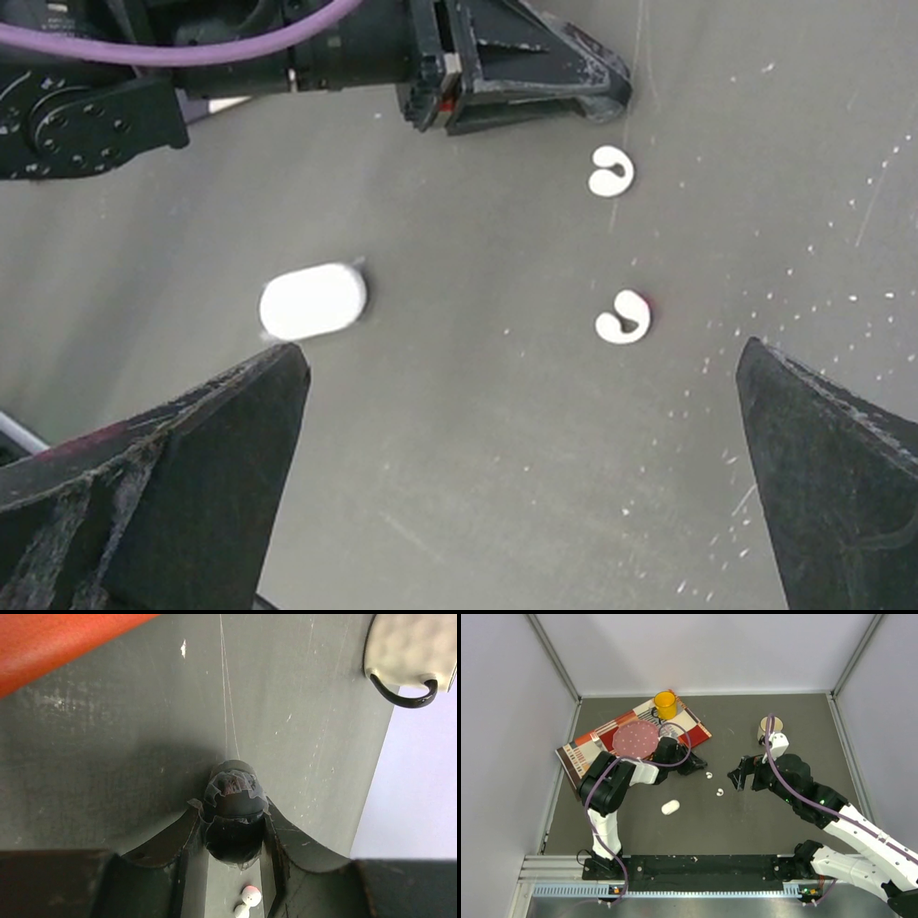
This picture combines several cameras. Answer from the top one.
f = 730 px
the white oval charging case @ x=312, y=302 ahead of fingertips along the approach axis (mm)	171
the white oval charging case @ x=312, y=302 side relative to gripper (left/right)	left
